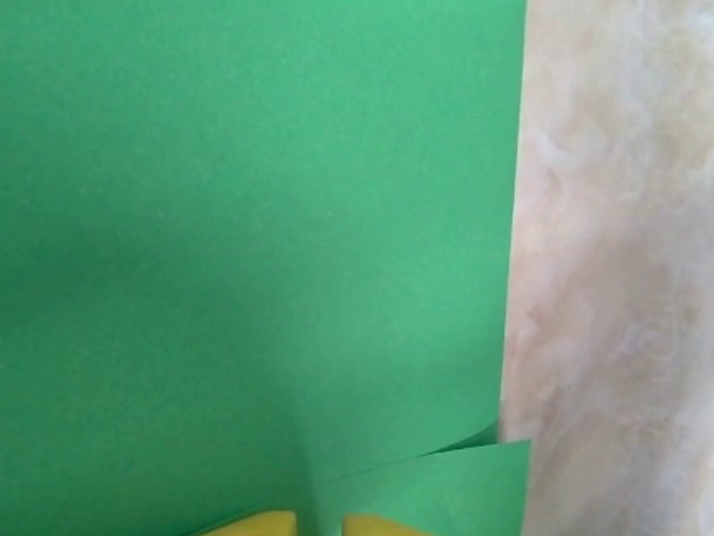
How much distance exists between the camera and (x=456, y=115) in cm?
10.4

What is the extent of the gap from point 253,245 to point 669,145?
0.369 feet

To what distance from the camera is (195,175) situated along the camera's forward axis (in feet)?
0.248

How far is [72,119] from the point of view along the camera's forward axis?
6.6 cm

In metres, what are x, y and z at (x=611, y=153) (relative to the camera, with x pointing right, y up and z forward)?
(0.051, 0.023, 0.137)

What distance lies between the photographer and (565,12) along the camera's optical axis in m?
0.120

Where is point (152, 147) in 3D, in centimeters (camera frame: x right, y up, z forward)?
(-2.3, 1.3, 7.2)

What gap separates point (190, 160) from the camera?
0.246 feet

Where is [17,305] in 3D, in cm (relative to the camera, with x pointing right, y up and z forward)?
(-3.4, -0.4, 6.4)

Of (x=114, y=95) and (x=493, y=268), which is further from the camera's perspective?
(x=493, y=268)

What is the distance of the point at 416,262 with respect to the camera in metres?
0.102

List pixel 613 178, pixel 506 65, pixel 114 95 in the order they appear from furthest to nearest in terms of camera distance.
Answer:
pixel 613 178
pixel 506 65
pixel 114 95

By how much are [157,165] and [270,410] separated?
3.6cm

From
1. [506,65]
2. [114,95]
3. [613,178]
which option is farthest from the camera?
[613,178]

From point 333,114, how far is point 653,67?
0.088 m

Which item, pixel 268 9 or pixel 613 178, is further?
pixel 613 178

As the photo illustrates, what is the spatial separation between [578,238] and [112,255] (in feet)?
0.310

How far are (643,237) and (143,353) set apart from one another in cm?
11.9

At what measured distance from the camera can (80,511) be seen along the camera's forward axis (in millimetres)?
71

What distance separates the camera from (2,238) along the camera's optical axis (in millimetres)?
62

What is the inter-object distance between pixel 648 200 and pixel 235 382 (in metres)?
0.109

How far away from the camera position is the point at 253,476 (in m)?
0.087

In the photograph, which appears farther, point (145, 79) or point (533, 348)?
point (533, 348)
